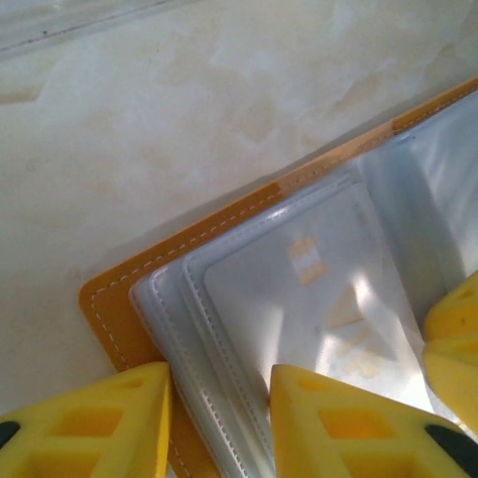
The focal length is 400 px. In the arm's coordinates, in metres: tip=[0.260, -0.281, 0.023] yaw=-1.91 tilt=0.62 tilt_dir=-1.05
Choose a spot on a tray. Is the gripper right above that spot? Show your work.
Tray: pixel (53, 18)
Where the gripper would land: (210, 376)
Error right in the image ≈ -0.037 m
Error up in the image ≈ 0.083 m
Image right, in the arm's axes = (cos(yaw), sin(yaw)) = (cos(-1.91), sin(-1.91)) = (-0.333, -0.943)
Image up, in the arm's axes = (-sin(yaw), cos(yaw)) = (0.943, -0.333)
Move = error right * image right + error up * image up = -0.037 * (-0.333, -0.943) + 0.083 * (0.943, -0.333) = (0.091, 0.007) m
Goal = tip + move = (0.260, -0.281) + (0.091, 0.007) = (0.351, -0.274) m
Distance to move = sqrt(0.091^2 + 0.007^2) = 0.091 m
Lined up (within 0.02 m)? 0.091 >= 0.02, so no
